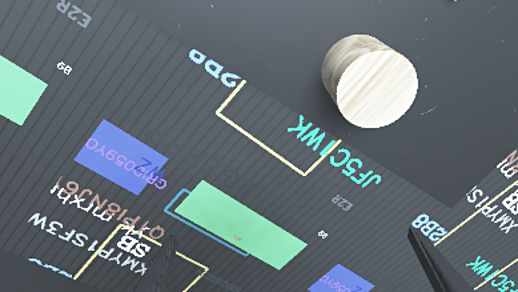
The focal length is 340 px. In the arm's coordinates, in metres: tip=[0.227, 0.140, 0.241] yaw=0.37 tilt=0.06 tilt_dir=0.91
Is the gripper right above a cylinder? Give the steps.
Cylinder: at (369, 80)
Going straight down, the gripper lands at: (267, 92)
Error right in the picture ~ 0.062 m
Error up in the picture ~ 0.023 m
Picture right, in the arm's axes = (cos(yaw), sin(yaw)) = (cos(0.37), sin(0.37)) = (0.932, 0.362)
Picture up, in the arm's axes = (-sin(yaw), cos(yaw)) = (-0.362, 0.932)
Move = error right * picture right + error up * picture up = 0.062 * (0.932, 0.362) + 0.023 * (-0.362, 0.932) = (0.049, 0.044) m
Goal = tip + move = (0.227, 0.140) + (0.049, 0.044) = (0.276, 0.184) m
Distance to move = sqrt(0.049**2 + 0.044**2) = 0.066 m
Lined up (within 0.02 m)? 0.066 >= 0.02, so no
